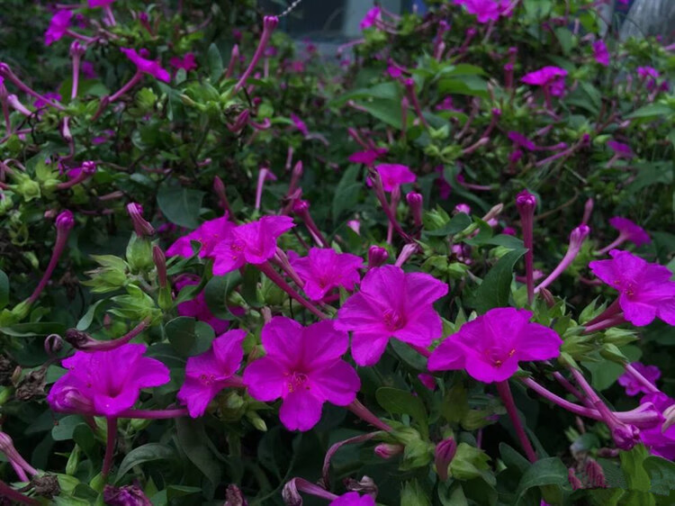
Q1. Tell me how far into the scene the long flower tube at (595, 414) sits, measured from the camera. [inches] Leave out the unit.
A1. 11

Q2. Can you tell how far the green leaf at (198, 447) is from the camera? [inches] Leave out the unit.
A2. 11

